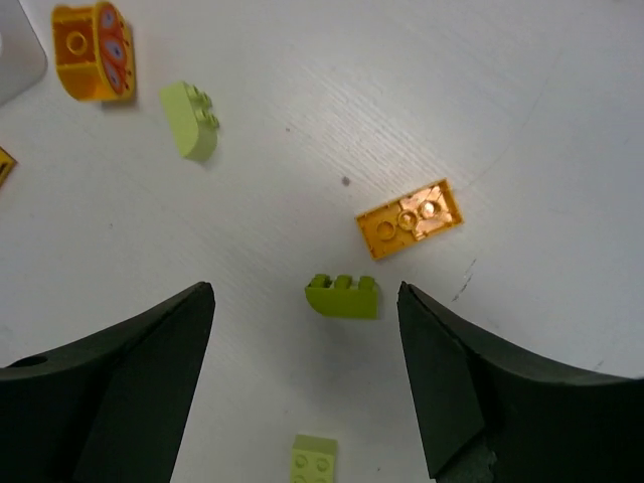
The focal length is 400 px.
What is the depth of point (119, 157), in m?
0.302
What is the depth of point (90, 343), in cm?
8.7
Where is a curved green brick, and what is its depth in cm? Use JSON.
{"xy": [334, 299], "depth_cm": 25.9}
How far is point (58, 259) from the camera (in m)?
0.318
